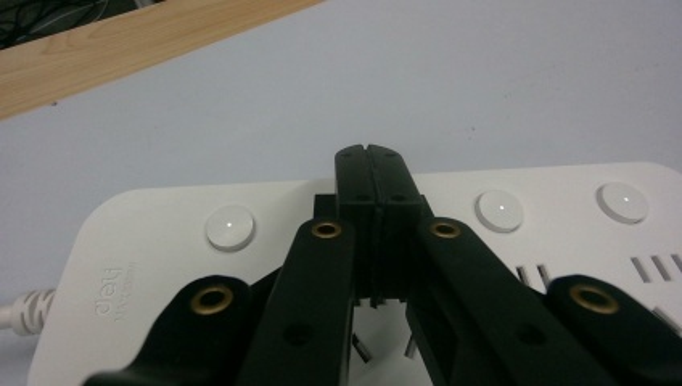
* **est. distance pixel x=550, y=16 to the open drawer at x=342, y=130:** Not found.
